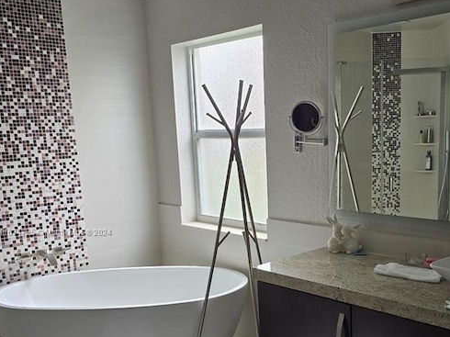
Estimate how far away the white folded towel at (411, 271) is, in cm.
226.2
